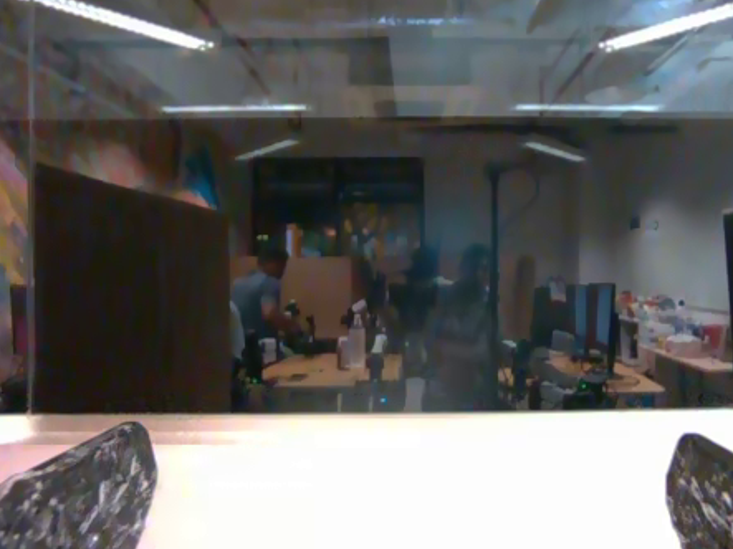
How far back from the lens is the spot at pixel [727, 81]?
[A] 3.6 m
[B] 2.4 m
[B]

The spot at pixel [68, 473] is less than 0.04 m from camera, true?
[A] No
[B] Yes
[A]

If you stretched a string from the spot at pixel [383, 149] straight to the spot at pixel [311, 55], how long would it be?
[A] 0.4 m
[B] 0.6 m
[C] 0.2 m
[B]

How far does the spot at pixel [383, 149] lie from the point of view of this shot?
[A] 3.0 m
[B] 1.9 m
[A]

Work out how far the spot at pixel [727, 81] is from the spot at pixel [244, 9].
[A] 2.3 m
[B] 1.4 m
[A]

